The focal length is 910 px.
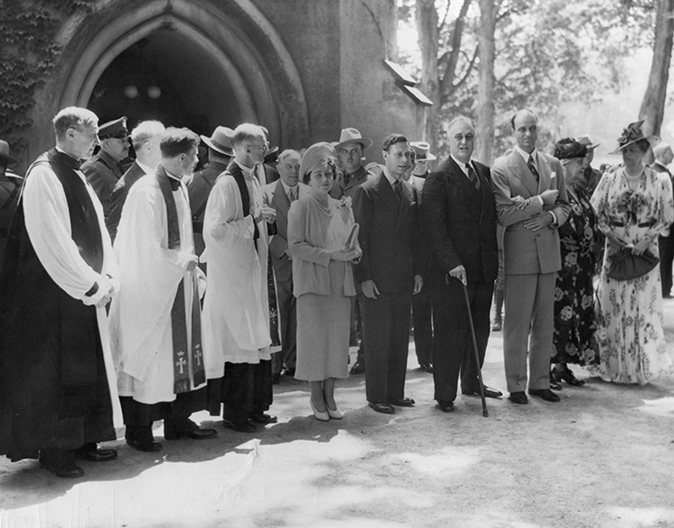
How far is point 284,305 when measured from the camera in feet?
27.7

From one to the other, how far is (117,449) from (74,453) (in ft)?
1.28

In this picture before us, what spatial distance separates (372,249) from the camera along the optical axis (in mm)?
6934

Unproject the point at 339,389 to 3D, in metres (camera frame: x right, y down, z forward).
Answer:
(0.02, 1.06, 7.68)

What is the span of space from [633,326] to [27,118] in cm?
609

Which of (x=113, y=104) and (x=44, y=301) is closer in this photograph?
(x=44, y=301)

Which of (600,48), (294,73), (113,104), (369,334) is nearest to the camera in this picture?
(369,334)

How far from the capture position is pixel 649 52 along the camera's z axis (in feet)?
201

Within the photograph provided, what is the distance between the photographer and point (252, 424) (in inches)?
250

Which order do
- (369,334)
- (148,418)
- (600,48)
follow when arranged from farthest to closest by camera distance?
(600,48), (369,334), (148,418)

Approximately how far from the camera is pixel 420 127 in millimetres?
11227

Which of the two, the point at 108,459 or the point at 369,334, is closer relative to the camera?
the point at 108,459

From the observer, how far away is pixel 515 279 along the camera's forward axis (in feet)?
23.2

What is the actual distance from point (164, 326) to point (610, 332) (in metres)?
4.11

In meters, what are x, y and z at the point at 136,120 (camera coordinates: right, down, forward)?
(-2.92, -2.08, 13.17)

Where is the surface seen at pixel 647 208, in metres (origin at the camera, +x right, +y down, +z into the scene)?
(2.65, -0.47, 7.71)

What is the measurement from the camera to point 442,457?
566 centimetres

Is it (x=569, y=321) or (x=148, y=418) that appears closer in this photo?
(x=148, y=418)

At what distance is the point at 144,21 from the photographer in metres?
9.95

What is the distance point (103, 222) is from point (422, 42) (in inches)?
616

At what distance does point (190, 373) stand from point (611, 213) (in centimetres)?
402

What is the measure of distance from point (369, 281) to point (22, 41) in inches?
183

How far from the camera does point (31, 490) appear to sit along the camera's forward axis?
196 inches
